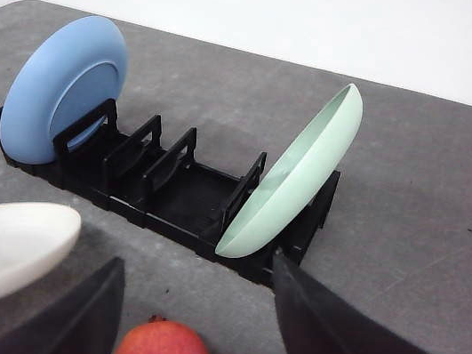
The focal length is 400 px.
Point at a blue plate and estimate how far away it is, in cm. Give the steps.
Pixel: (76, 71)
Endpoints: (2, 145), (119, 32)
Apparent size = sqrt((119 - 2)^2 + (145 - 32)^2) = 163 px
True size ≈ 17.9 cm
Distance = focal length * true size / apparent size = 400 * 17.9 / 163 = 43.9 cm
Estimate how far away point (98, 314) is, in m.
0.096
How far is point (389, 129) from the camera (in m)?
0.601
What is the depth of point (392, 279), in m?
0.412
